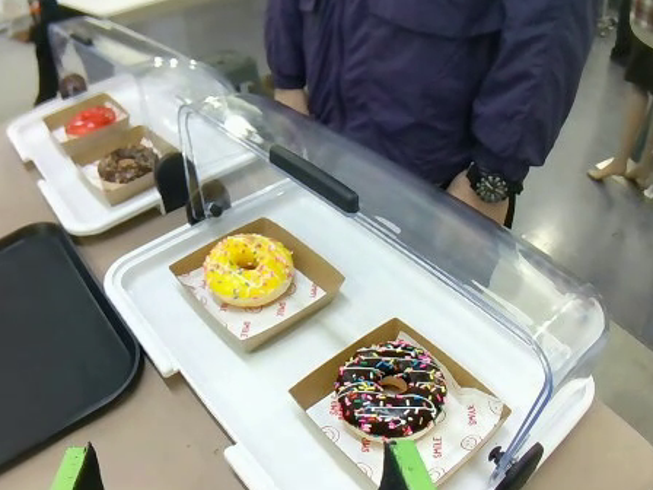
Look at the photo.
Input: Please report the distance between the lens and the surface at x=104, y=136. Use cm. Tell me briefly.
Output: The surface at x=104, y=136 sits about 75.7 centimeters away.
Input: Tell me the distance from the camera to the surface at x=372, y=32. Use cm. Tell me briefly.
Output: The camera is 62.2 centimeters from the surface at x=372, y=32.
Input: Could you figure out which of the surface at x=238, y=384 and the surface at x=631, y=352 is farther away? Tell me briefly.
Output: The surface at x=631, y=352, by depth.
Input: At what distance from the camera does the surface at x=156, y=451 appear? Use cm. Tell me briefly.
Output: Its depth is about 40.4 centimeters.
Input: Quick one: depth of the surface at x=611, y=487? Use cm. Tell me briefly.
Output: About 36.8 centimeters.
